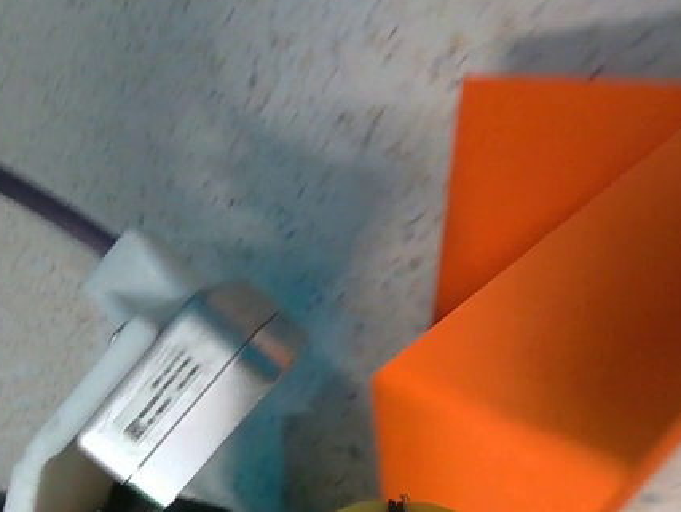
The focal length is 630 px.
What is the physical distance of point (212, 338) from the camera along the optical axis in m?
0.12

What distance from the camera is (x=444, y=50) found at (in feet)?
0.49

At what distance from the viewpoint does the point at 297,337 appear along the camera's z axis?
14.0 centimetres

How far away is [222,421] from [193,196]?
0.12 metres

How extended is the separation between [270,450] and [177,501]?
0.04m

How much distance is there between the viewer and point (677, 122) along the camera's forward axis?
0.360ft

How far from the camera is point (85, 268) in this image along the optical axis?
0.30m

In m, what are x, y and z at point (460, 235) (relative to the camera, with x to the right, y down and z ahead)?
(0.028, -0.005, 0.146)

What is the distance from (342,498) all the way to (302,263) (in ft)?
0.23

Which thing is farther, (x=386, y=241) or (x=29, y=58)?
(x=29, y=58)

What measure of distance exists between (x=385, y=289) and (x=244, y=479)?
0.309 feet

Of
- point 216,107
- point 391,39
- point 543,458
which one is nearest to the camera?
point 543,458

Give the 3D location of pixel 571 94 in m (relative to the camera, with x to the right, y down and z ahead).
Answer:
(0.047, -0.032, 0.125)

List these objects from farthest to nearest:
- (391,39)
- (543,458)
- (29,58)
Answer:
(29,58), (391,39), (543,458)

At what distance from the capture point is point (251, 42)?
7.98 inches

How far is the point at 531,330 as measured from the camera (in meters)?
0.12

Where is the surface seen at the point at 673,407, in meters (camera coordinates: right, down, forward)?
(0.058, 0.026, 0.102)

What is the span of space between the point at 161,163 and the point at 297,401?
10.9cm

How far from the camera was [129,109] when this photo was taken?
0.26m

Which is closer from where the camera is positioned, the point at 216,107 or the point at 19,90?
the point at 216,107

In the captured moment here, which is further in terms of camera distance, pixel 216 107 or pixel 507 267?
pixel 216 107

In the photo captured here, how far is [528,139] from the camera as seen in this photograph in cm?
13.2

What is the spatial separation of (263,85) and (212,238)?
55 millimetres
